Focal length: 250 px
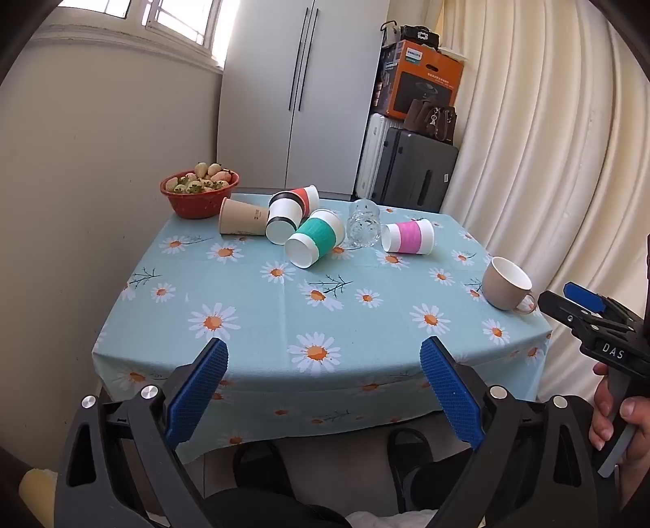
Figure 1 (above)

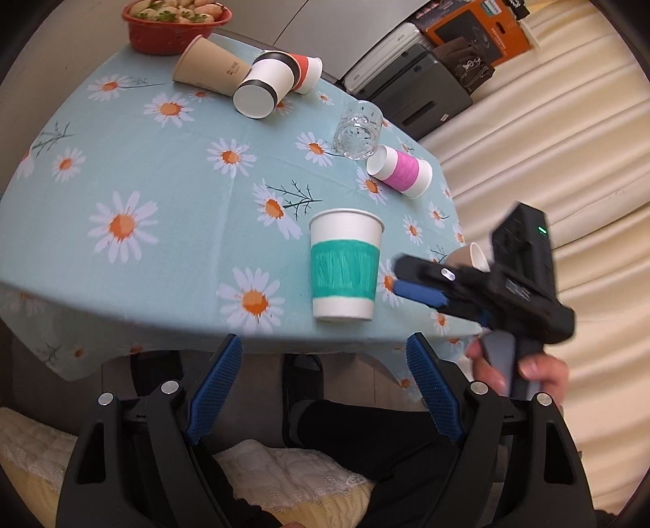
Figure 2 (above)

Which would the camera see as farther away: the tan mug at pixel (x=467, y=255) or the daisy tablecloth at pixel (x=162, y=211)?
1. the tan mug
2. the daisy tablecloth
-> 1
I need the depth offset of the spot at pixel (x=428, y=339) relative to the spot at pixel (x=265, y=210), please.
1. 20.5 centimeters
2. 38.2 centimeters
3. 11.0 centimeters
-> 3
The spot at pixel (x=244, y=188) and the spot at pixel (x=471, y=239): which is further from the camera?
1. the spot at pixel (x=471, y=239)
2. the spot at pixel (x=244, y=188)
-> 1
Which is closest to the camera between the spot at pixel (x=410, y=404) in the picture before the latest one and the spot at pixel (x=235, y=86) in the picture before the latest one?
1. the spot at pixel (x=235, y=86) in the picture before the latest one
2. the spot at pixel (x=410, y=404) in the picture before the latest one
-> 2
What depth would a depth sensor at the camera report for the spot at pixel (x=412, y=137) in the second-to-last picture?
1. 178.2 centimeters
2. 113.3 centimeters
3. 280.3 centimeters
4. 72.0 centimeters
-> 2
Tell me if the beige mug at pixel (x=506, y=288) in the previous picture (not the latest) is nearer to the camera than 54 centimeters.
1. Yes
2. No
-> 1
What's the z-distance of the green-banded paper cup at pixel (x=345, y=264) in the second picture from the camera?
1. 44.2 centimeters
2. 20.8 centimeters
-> 2
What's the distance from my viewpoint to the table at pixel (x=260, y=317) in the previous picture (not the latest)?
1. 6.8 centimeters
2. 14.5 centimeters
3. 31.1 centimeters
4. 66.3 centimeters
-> 3
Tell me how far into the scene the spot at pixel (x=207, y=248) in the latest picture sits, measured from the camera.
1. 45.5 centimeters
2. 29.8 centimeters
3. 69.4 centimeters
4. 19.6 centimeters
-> 4
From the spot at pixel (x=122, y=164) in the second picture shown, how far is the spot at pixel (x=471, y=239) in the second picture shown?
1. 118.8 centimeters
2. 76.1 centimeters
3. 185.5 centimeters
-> 1
